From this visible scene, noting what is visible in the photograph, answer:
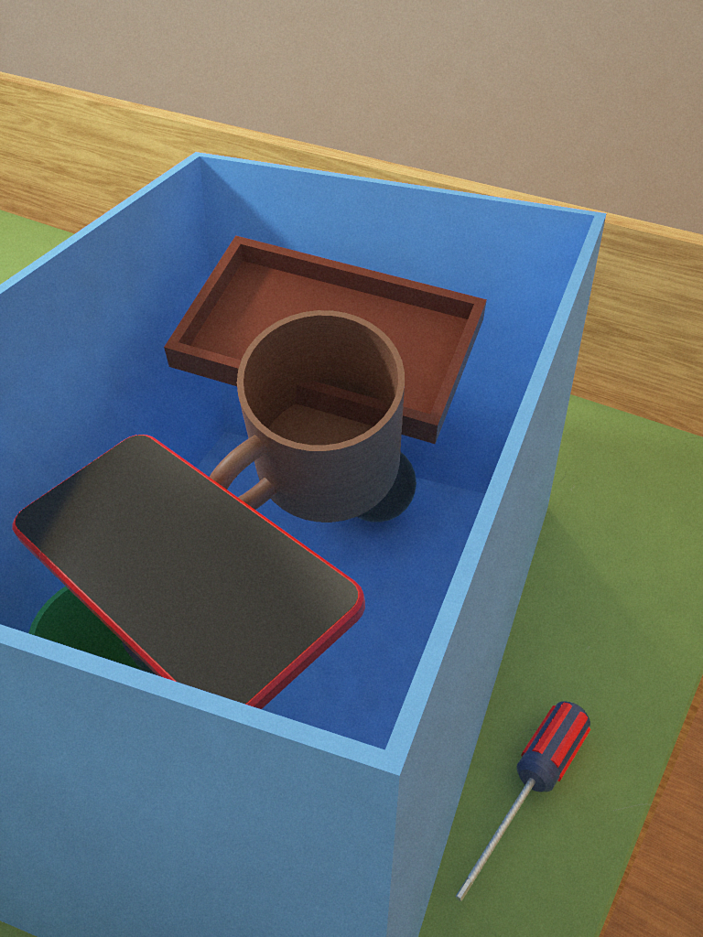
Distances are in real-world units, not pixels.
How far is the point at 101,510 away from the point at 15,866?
5.83 inches

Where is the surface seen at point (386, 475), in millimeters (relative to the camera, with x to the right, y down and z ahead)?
(18, 3, 447)

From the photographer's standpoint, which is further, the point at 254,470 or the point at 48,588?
the point at 254,470

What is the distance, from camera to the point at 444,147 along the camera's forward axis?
100.57 inches

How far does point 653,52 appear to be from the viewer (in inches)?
96.25

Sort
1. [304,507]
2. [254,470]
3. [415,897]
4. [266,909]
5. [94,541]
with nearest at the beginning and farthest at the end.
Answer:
1. [266,909]
2. [415,897]
3. [94,541]
4. [304,507]
5. [254,470]

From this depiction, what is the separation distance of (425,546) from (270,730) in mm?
376

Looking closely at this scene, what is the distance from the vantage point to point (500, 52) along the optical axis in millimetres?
2407

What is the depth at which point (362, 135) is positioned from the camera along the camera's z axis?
2511 millimetres

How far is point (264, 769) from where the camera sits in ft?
0.810

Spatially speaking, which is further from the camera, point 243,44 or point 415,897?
point 243,44

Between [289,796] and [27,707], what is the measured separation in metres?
0.088

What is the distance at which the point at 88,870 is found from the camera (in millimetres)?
337

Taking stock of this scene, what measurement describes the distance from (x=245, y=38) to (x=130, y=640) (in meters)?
2.321

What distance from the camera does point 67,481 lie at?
0.409 meters

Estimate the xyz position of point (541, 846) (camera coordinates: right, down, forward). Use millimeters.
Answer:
(94, 187, 442)

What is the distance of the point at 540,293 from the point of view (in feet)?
1.774
